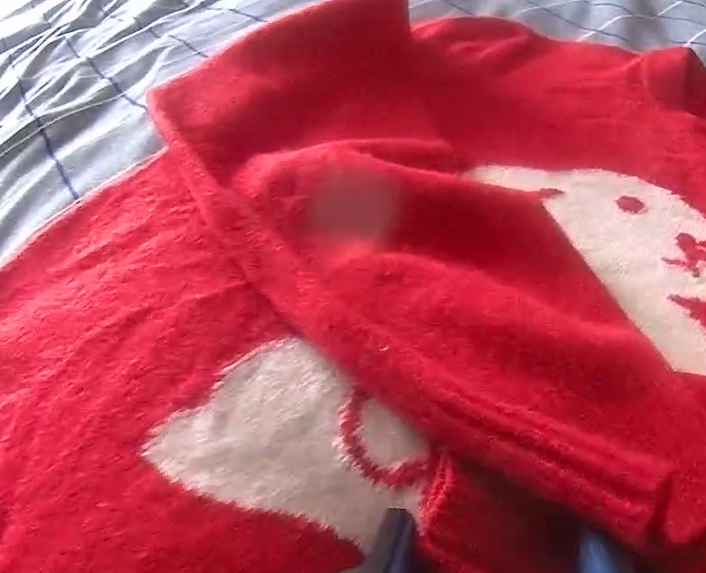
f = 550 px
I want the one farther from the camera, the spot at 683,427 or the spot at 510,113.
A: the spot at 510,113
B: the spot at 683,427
A: the spot at 510,113
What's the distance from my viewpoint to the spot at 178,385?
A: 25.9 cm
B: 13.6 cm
B: 13.6 cm
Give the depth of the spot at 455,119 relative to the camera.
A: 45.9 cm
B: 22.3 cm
B: 22.3 cm
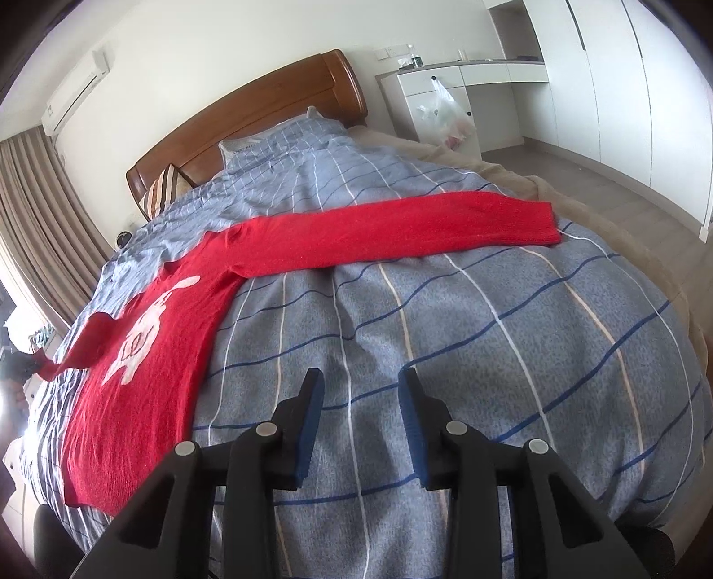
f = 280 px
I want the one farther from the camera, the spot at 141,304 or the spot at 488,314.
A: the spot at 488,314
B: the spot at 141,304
B: the spot at 141,304
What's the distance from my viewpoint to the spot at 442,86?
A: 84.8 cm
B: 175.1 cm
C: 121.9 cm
C: 121.9 cm
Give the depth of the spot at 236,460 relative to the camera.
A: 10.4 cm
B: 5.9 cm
B: 5.9 cm
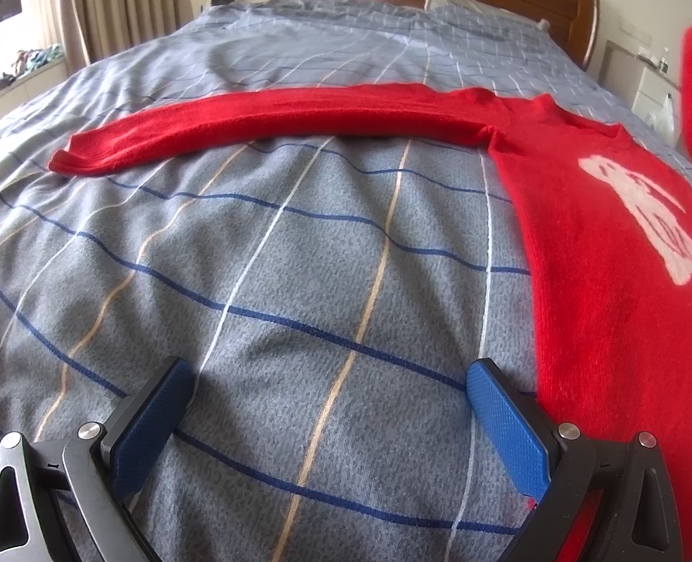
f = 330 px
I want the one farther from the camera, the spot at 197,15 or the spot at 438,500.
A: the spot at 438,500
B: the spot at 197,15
B: the spot at 197,15
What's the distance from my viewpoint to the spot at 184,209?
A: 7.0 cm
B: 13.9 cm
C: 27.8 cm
B: 13.9 cm
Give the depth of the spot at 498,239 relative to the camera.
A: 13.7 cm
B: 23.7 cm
A: 13.7 cm
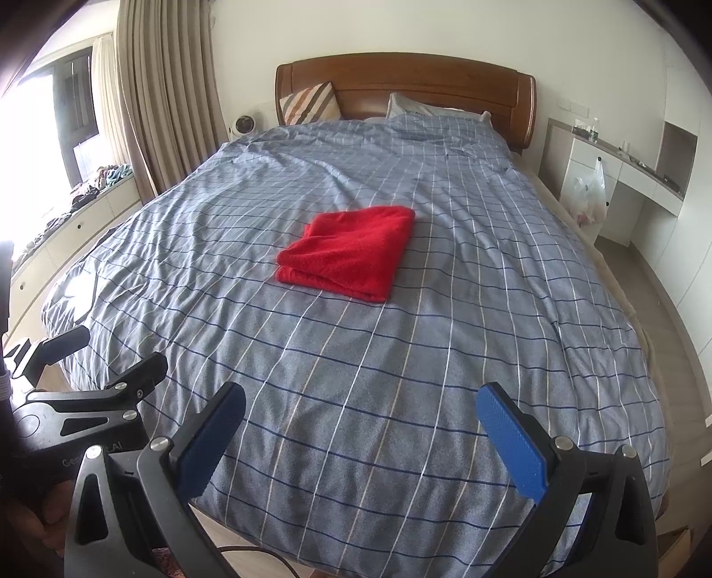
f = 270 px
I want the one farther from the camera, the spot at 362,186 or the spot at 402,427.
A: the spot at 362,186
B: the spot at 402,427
A: the spot at 362,186
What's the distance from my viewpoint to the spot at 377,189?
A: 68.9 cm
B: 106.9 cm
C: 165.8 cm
A: 68.9 cm
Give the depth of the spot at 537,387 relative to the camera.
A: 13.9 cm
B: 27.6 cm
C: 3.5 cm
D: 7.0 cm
B: 27.6 cm
